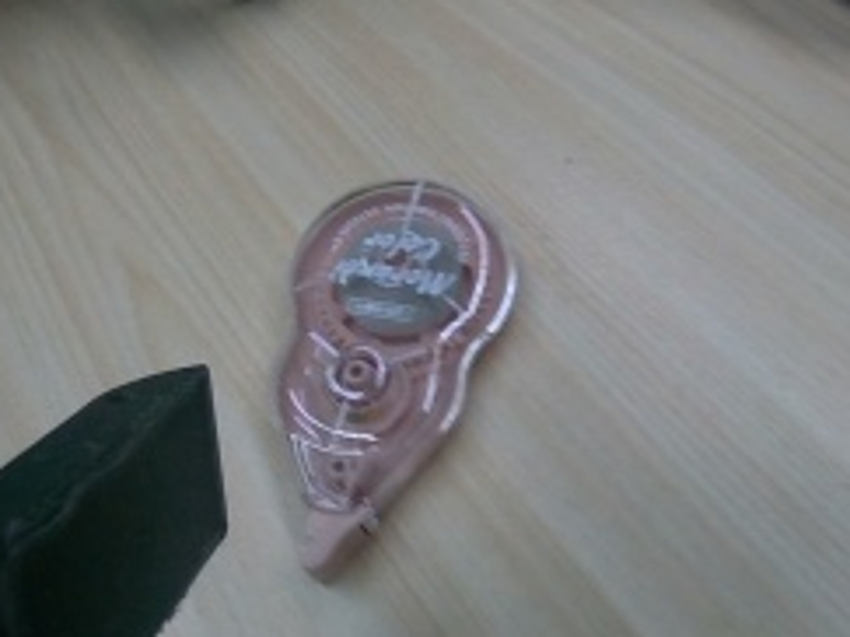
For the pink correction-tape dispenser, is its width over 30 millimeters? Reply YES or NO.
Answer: YES.
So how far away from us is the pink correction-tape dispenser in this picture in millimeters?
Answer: Close to 176 millimeters.
